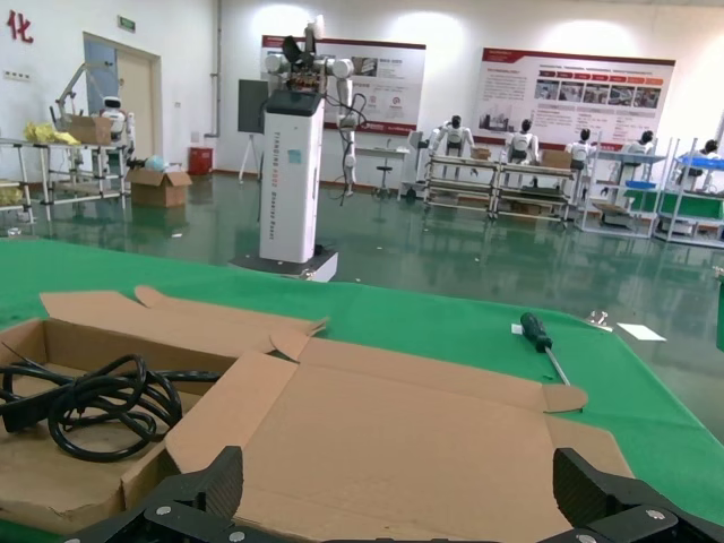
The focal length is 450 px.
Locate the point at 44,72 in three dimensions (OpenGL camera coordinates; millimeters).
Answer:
(-3424, 2156, -4691)

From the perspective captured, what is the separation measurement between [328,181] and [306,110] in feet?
12.858

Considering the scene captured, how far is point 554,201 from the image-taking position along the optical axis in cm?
569.9

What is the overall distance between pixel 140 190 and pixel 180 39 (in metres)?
2.550

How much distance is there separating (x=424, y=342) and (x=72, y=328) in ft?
1.433

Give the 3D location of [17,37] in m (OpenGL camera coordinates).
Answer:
(-3.511, 2.392, -4.442)

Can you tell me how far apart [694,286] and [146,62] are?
6736 mm

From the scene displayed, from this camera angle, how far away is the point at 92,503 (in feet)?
0.859

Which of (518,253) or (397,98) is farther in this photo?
(397,98)

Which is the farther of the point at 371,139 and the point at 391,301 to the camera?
the point at 371,139

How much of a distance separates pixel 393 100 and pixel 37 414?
252.92 inches

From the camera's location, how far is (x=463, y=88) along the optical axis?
6.083 metres

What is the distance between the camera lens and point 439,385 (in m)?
0.483

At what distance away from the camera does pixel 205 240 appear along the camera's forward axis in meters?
3.877

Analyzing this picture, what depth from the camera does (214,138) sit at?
690.6cm

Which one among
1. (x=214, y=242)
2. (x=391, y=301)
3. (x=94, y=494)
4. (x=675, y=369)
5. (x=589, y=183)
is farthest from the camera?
(x=589, y=183)

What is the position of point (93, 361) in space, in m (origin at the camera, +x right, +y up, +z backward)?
(-0.297, -0.096, -0.481)

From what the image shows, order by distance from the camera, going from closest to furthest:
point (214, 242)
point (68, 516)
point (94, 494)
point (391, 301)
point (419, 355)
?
point (68, 516) → point (94, 494) → point (419, 355) → point (391, 301) → point (214, 242)

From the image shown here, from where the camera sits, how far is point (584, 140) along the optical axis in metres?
5.886

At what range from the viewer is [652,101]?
5.657 metres

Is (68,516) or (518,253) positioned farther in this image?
(518,253)

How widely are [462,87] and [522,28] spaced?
3.389ft

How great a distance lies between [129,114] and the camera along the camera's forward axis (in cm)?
512.1
